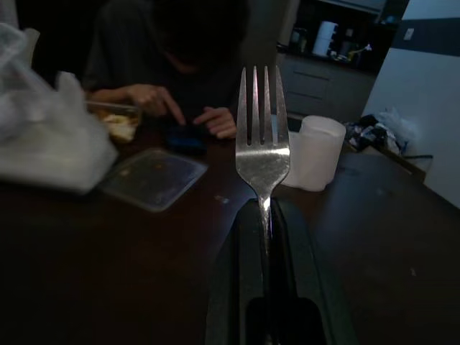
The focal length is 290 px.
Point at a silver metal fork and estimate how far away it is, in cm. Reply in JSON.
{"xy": [262, 157], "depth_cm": 12.2}
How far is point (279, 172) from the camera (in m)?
0.118
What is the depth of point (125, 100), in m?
0.649
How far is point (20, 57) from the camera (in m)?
0.420
